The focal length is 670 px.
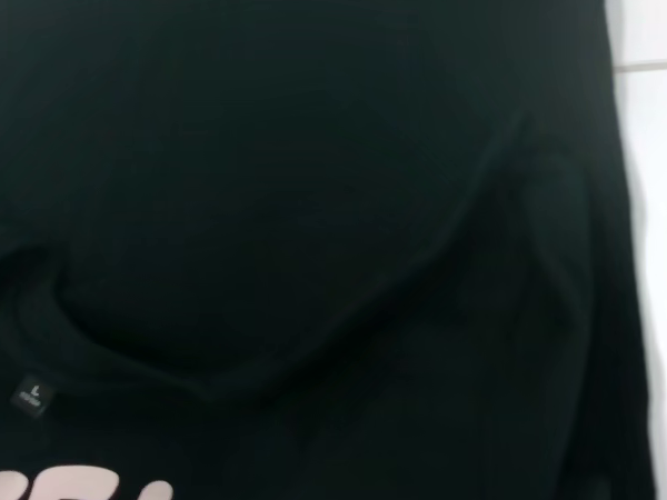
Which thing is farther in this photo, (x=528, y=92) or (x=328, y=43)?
(x=328, y=43)

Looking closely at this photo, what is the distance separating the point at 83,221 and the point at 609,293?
0.825ft

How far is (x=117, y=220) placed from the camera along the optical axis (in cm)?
34.0

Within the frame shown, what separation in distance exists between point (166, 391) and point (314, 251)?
86 mm

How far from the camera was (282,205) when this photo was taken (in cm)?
31.5

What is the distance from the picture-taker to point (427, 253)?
27.3cm

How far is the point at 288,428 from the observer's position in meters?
0.27

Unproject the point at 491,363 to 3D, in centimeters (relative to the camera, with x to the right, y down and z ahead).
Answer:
(5.9, 4.3, 25.1)

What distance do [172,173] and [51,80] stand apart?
5.35 inches

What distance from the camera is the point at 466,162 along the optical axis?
0.29 metres

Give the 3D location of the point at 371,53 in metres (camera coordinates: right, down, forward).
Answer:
(0.019, -0.099, 0.341)

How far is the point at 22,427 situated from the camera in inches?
11.86

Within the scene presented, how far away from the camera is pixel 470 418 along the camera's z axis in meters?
0.24

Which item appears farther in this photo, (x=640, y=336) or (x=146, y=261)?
(x=146, y=261)

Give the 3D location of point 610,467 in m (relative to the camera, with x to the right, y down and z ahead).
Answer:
(0.091, 0.071, 0.223)

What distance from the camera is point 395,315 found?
269 mm

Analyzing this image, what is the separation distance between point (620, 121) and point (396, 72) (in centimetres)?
10.7

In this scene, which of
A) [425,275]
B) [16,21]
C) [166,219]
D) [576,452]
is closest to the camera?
[576,452]

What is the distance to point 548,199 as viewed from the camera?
0.885ft

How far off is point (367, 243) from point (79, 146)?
18.9cm

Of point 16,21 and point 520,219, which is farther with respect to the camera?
point 16,21

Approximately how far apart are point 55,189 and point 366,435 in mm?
226

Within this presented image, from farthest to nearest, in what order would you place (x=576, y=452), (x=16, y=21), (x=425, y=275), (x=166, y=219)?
(x=16, y=21) → (x=166, y=219) → (x=425, y=275) → (x=576, y=452)
